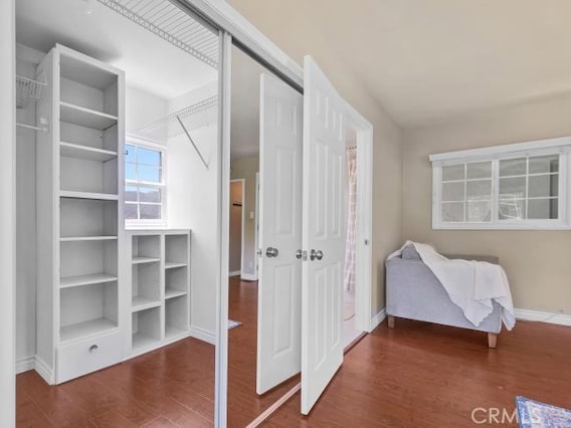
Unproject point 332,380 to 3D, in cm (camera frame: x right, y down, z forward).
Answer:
(33, 116, 208)

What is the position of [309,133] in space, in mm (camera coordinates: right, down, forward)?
(135, -457, 1681)

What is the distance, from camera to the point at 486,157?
3.60m

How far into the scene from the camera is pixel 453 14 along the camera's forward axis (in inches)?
77.8

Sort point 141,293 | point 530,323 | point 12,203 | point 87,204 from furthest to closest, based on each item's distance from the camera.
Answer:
point 530,323, point 141,293, point 87,204, point 12,203

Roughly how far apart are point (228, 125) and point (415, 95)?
2.50m

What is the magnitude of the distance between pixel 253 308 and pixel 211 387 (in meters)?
0.42

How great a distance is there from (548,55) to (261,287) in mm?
2932

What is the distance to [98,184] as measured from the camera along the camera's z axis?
4.10 ft

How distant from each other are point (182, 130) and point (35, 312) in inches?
38.0

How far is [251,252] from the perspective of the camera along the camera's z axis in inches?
65.9

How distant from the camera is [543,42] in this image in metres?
2.23

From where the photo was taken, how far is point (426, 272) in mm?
2850

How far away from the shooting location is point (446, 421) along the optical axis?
1646 millimetres

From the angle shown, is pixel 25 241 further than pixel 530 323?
No

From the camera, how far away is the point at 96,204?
4.11 feet

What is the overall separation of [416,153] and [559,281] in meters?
2.15

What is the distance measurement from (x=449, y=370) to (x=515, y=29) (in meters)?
2.52

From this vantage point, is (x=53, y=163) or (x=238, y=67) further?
(x=238, y=67)

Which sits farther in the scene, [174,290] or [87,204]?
[174,290]

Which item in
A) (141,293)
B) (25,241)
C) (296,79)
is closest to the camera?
(25,241)

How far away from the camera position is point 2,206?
740 millimetres

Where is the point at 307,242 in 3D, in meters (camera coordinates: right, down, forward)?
(0.12, 0.16, 1.68)
